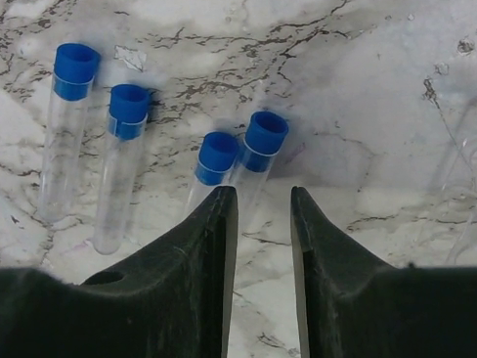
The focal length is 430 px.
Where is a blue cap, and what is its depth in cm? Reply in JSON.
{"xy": [78, 57], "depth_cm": 14.1}
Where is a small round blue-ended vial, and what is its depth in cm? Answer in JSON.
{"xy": [219, 147], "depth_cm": 14.8}
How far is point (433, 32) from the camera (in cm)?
12.2
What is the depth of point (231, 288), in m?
0.129
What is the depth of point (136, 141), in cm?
15.9
